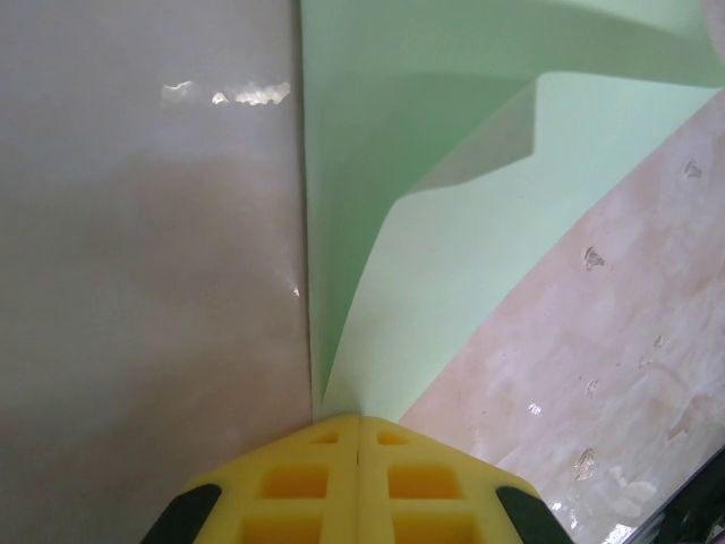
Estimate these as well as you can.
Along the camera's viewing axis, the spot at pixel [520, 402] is 5.2 in out.
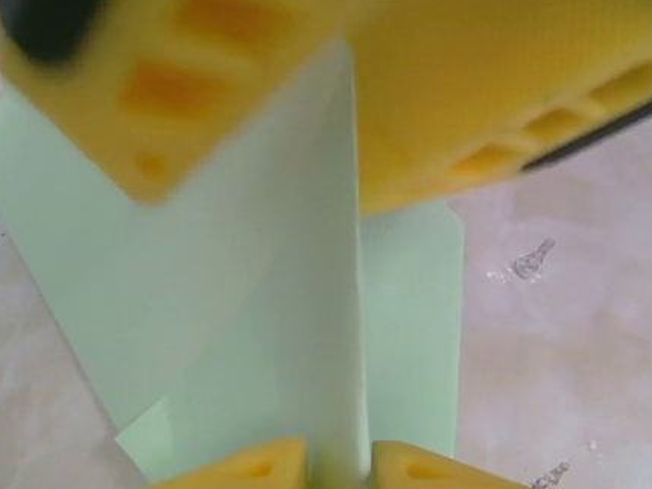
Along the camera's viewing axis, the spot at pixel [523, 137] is 3.2 in out.
